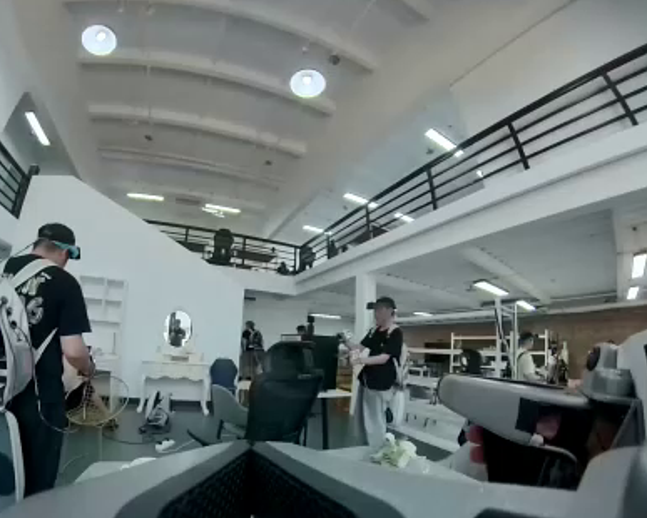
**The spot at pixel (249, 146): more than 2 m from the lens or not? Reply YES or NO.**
YES.

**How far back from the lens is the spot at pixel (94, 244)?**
Roughly 2.75 m.

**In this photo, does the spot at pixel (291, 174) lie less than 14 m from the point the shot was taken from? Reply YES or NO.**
YES.

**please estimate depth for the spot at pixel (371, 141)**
Roughly 5.28 m.

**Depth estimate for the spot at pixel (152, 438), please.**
Roughly 1.70 m.

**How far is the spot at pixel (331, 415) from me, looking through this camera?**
Roughly 3.64 m.

